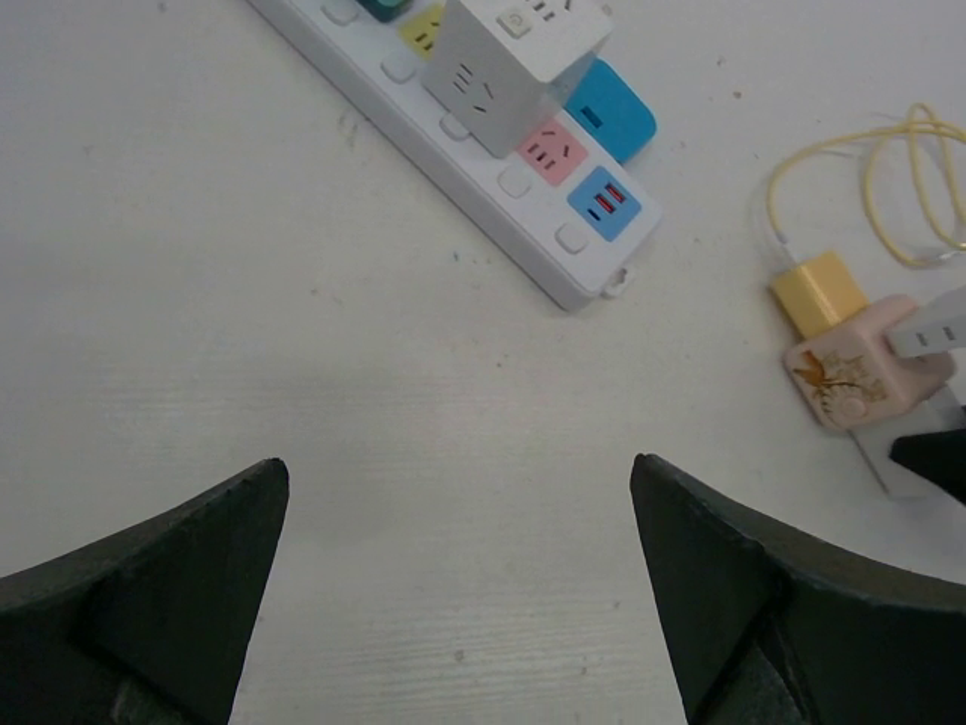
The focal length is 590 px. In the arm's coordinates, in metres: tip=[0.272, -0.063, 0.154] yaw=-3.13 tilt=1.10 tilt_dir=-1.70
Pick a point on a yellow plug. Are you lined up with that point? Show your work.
Yellow plug: pixel (820, 293)
Going straight down, the gripper lands at: (388, 485)
Gap right in the picture ≈ 0.243 m
Gap up in the picture ≈ 0.113 m
Picture right, in the arm's axes = (cos(yaw), sin(yaw)) = (cos(-3.13), sin(-3.13)) = (-1.000, -0.012)
Picture up, in the arm's axes = (-sin(yaw), cos(yaw)) = (0.012, -1.000)
Move = gap right × picture right + gap up × picture up = 0.243 × (-1.000, -0.012) + 0.113 × (0.012, -1.000) = (-0.242, -0.116) m
Goal = tip + move = (0.272, -0.063) + (-0.242, -0.116) = (0.030, -0.179) m
Length of the move = √((-0.242)² + (-0.116)²) = 0.268 m
Lined up (within 0.02 m)? 0.268 ≥ 0.02, so no
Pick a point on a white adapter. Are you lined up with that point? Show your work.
White adapter: pixel (510, 59)
Going straight down, the gripper lands at: (388, 485)
Gap right in the picture ≈ 0.034 m
Gap up in the picture ≈ 0.179 m
Picture right, in the arm's axes = (cos(yaw), sin(yaw)) = (cos(-3.13), sin(-3.13)) = (-1.000, -0.012)
Picture up, in the arm's axes = (-sin(yaw), cos(yaw)) = (0.012, -1.000)
Move = gap right × picture right + gap up × picture up = 0.034 × (-1.000, -0.012) + 0.179 × (0.012, -1.000) = (-0.032, -0.179) m
Goal = tip + move = (0.272, -0.063) + (-0.032, -0.179) = (0.240, -0.242) m
Length of the move = √((-0.032)² + (-0.179)²) = 0.182 m
Lined up (within 0.02 m)? 0.182 ≥ 0.02, so no
